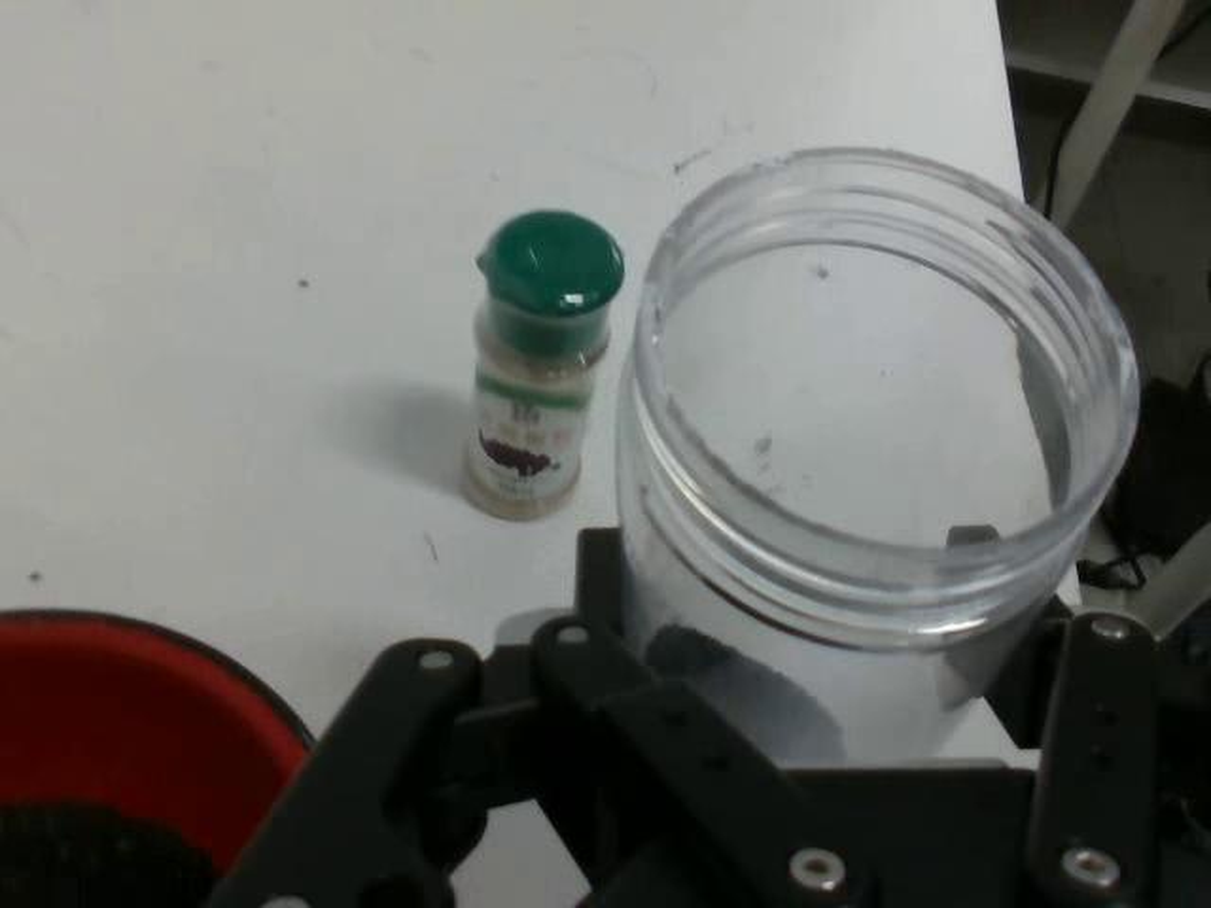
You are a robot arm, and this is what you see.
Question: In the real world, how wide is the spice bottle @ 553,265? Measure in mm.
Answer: 32 mm

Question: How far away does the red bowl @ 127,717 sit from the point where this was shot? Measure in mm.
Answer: 276 mm

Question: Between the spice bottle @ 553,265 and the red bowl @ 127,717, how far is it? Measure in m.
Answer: 0.151 m

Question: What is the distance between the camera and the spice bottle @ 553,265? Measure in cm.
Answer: 29.3 cm

